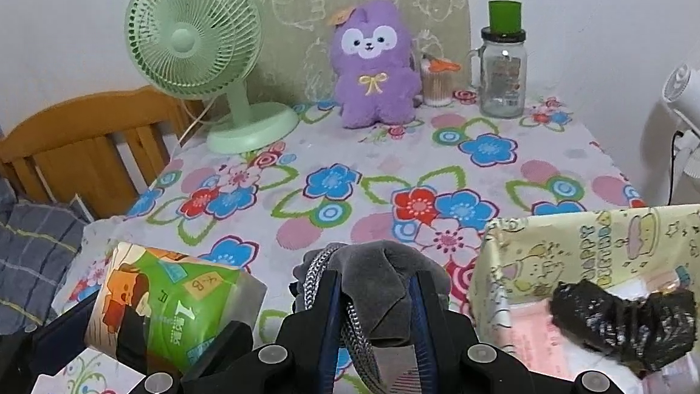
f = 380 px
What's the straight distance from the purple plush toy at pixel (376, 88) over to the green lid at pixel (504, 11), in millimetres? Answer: 231
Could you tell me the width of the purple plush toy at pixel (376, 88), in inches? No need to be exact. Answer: 5
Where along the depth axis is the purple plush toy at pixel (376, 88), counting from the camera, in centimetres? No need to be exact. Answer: 56
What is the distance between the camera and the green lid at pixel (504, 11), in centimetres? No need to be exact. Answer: 48
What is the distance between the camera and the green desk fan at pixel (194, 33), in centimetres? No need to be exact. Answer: 43
